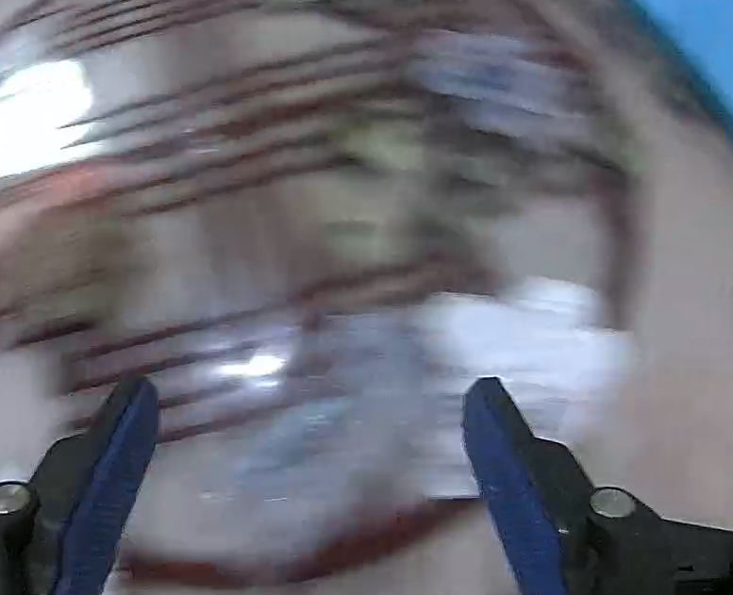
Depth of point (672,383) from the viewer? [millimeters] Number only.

237

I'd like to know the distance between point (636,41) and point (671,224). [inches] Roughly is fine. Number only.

5

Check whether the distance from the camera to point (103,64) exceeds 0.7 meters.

No

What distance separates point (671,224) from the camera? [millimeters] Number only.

268

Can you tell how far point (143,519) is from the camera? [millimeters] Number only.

212

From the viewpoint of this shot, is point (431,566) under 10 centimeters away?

No

